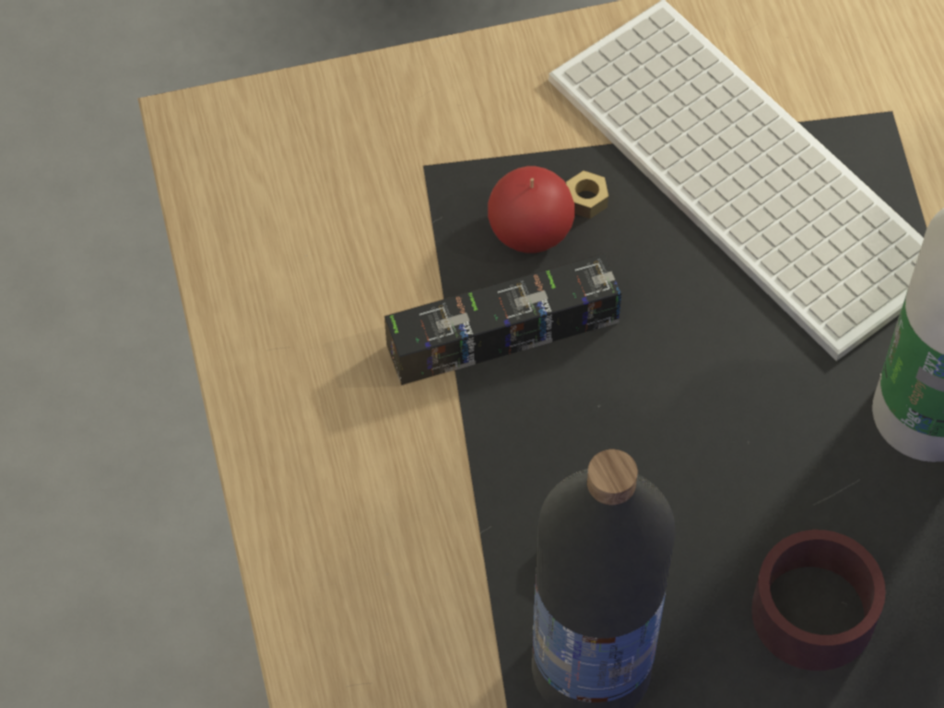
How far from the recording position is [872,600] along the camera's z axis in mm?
1569

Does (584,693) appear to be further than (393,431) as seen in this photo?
No

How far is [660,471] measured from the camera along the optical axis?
1669mm

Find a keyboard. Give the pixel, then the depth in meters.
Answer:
(747, 175), 1.789 meters

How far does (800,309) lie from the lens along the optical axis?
1.726m

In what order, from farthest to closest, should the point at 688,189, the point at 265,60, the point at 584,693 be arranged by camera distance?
the point at 265,60, the point at 688,189, the point at 584,693

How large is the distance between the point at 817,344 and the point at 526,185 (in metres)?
0.264

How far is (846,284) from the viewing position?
5.690ft

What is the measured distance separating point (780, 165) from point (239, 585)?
0.857 metres

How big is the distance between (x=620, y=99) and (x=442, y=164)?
162 mm

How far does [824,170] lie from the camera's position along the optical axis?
1.791m

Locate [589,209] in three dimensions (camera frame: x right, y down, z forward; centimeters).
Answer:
(9.7, -11.9, 177.7)

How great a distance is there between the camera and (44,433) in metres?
2.448

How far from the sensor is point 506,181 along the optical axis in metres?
1.737

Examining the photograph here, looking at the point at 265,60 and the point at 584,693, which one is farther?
the point at 265,60

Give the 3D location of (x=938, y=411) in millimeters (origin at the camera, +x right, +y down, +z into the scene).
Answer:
(346, 43, 1606)

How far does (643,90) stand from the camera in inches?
72.19

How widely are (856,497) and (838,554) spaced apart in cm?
7.4
